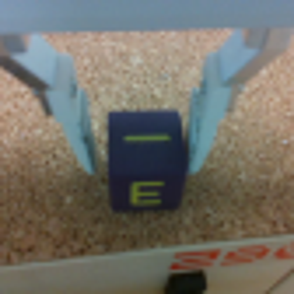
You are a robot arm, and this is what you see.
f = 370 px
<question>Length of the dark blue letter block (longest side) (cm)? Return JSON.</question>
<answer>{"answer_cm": 4.4}</answer>
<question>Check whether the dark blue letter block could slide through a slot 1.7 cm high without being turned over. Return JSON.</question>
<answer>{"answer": false}</answer>
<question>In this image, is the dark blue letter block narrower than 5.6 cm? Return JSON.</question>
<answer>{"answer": true}</answer>
